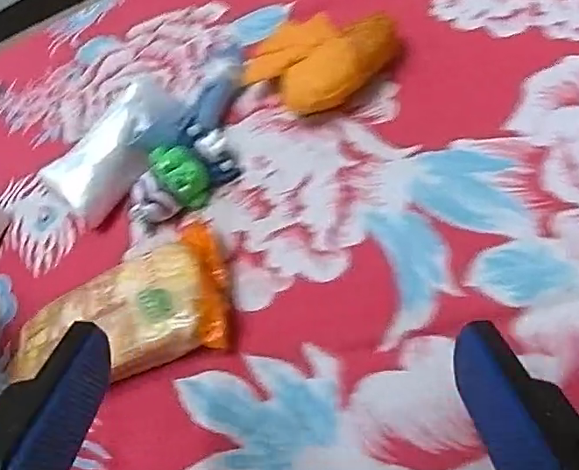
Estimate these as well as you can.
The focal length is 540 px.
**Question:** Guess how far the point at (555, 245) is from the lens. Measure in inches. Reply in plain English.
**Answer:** I'd say 6.3 in.

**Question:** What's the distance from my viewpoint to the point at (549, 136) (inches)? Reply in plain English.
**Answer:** About 7.1 in.

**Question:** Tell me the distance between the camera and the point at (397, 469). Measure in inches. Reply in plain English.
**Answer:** 5.6 in, roughly.

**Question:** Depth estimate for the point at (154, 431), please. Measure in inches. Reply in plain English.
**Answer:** Roughly 6.9 in.

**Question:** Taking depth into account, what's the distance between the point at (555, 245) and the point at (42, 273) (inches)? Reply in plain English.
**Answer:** 8.6 in

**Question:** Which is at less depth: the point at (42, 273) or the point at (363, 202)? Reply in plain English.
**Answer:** It looks like the point at (363, 202) is nearer.

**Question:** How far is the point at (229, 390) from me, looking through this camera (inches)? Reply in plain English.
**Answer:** 6.9 in, roughly.

